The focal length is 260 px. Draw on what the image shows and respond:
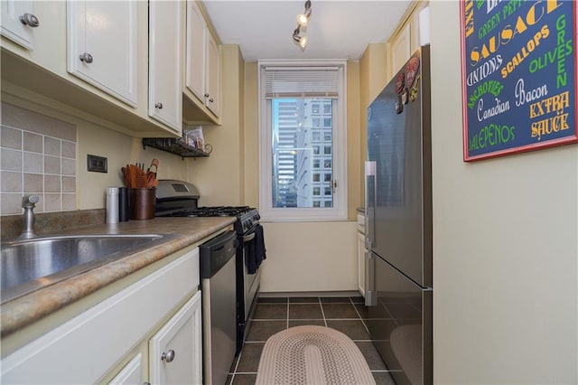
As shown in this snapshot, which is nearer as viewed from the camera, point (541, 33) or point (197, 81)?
point (541, 33)

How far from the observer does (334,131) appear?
2889mm

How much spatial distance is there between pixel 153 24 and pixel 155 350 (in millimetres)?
1462

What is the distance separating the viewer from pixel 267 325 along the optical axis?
2145 millimetres

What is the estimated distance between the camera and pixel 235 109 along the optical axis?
2541 mm

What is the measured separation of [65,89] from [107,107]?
0.21 m

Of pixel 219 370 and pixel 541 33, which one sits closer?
pixel 541 33

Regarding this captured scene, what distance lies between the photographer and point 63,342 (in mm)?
452

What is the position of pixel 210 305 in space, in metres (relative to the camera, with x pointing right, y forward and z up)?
(-0.35, 1.15, -0.50)

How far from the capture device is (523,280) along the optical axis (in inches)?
26.8

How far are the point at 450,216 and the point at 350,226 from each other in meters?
1.76

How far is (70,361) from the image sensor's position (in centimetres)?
47

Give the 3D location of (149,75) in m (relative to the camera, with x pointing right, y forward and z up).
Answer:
(-0.71, 1.33, 0.60)

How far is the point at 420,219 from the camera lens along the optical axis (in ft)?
3.82

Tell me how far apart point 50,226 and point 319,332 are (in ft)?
5.90

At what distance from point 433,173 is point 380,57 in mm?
1872

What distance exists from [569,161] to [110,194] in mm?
1781

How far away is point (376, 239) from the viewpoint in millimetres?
1686

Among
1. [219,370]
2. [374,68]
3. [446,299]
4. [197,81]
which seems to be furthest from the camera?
[374,68]

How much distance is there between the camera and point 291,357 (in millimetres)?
1694

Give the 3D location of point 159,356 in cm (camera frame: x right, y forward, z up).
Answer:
(-38, 76, -48)

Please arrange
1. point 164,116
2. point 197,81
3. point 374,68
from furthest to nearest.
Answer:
1. point 374,68
2. point 197,81
3. point 164,116

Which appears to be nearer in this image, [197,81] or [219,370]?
[219,370]
